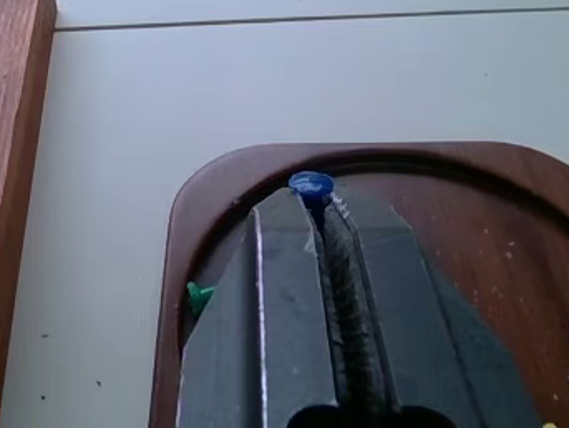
depth check: the spot at pixel [72, 413] beyond the spot at pixel [496, 98]?
A. No
B. Yes

A

depth check: the spot at pixel [551, 163] beyond the spot at pixel [369, 107]?
A. Yes
B. No

B

depth check: the spot at pixel [561, 163] beyond the spot at pixel [339, 103]?
A. No
B. Yes

A

Between the spot at pixel [339, 103] and the spot at pixel [496, 98], what's the distance?
A. 42 millimeters
B. 77 millimeters

A

Estimate how far from the lens the spot at pixel [314, 138] is.
A. 78 millimeters
B. 776 millimeters
C. 362 millimeters
D. 168 millimeters

D

Estimate how far the spot at pixel [551, 163] lies from the spot at pixel [561, 163] in the physical scene.

2 millimeters.

